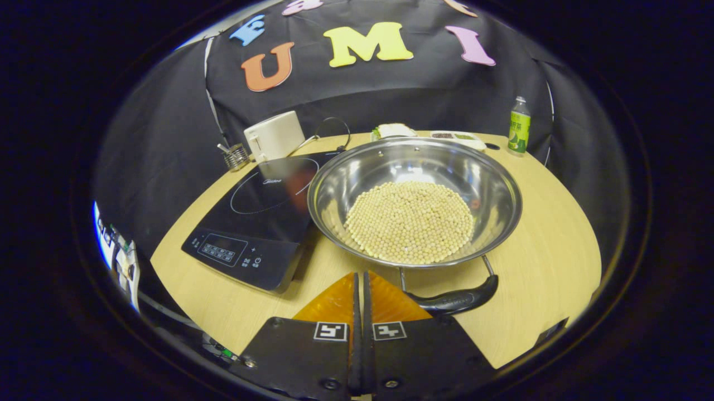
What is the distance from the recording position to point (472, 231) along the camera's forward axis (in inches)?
8.26

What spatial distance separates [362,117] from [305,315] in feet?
2.672

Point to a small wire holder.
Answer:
(235, 156)

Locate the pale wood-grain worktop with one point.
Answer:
[546, 245]

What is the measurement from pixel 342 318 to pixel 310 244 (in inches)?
7.65

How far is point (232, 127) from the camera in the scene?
2.405ft

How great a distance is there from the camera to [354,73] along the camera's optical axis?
1.891 feet

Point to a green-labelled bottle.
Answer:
(519, 126)

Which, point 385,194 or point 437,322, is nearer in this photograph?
point 437,322

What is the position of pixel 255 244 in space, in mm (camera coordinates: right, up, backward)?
(-137, -60, -205)

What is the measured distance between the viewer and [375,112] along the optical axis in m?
0.689

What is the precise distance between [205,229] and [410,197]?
383 mm

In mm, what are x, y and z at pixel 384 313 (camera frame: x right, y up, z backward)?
(15, -70, -84)

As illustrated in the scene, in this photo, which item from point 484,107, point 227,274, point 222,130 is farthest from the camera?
point 222,130

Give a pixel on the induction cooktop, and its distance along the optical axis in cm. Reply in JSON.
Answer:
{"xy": [259, 220], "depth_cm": 24.3}

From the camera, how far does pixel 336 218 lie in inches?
10.29

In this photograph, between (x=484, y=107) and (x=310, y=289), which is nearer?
(x=310, y=289)

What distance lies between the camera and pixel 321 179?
0.915 ft

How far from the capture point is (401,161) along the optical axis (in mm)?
335

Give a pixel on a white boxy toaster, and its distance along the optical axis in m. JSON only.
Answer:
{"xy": [274, 135], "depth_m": 0.492}

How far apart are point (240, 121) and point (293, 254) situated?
0.961 metres

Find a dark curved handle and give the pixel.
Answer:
(454,301)

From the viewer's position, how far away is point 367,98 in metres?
0.650
